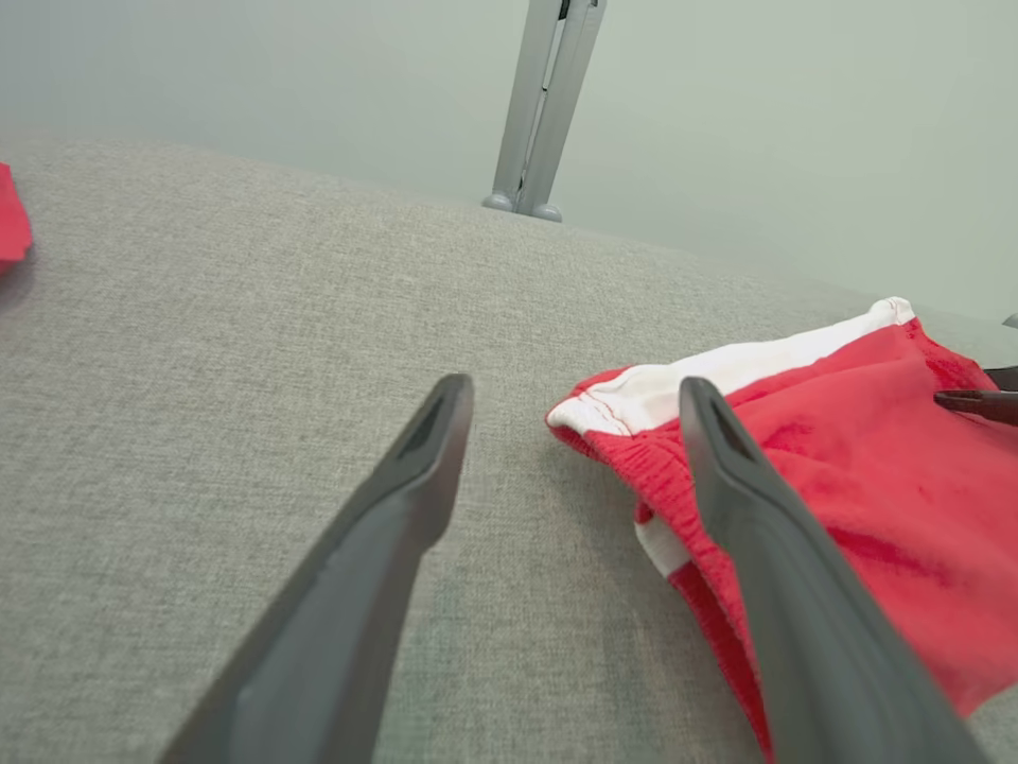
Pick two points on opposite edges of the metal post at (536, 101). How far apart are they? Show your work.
Real size: about 7.5 cm
Endpoints: (511, 96), (574, 110)
Size in the image = sqrt((574 - 511)^2 + (110 - 96)^2) = 65 px
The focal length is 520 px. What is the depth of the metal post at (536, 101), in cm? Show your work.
Depth = focal length * real size / size in the image = 520 * 7.5 / 65 = 60.0 cm
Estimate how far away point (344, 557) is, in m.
0.064
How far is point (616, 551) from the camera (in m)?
0.164
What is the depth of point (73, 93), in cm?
51.8
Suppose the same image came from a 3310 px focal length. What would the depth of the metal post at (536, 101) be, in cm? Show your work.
Depth = focal length * real size / size in the image = 3310 * 7.5 / 65 = 381.9 cm
